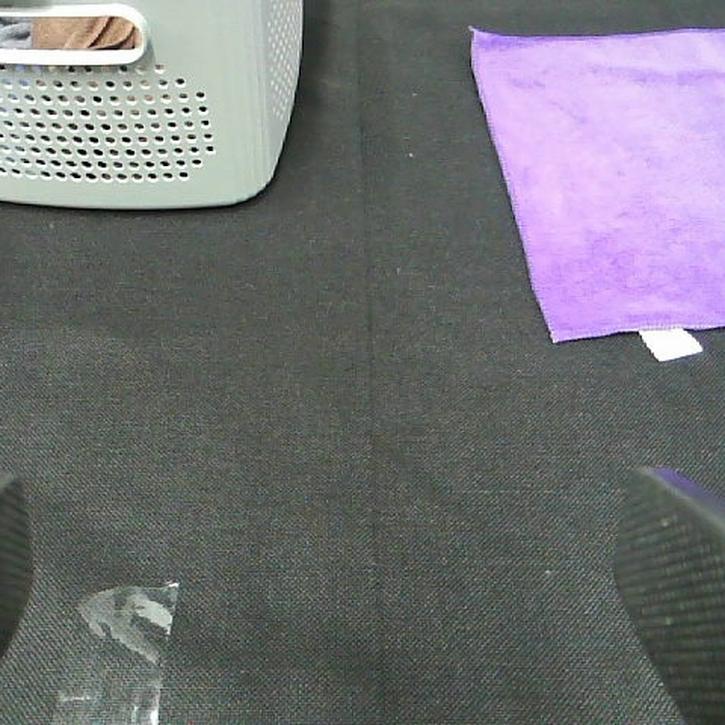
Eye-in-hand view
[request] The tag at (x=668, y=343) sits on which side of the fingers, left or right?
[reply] right
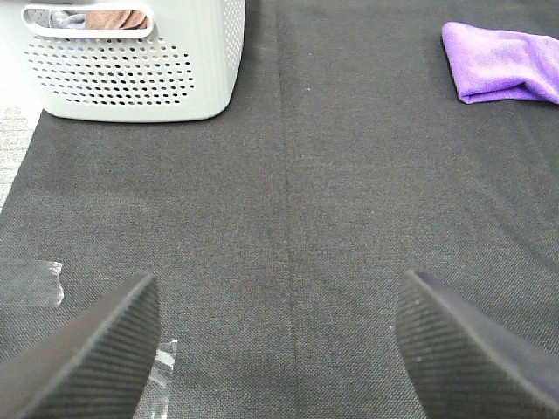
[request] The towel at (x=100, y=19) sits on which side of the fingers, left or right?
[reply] left
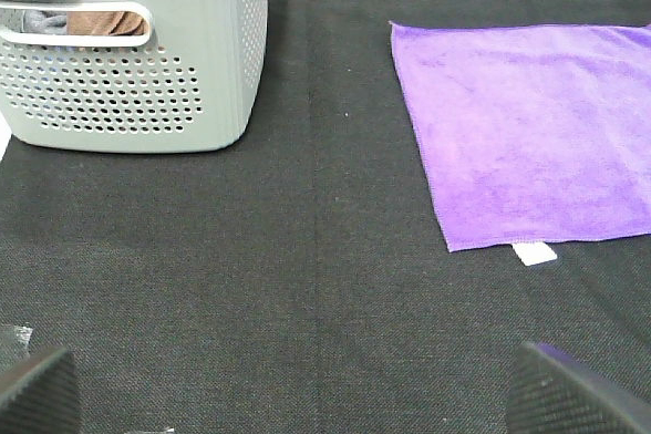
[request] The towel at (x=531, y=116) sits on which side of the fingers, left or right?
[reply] right
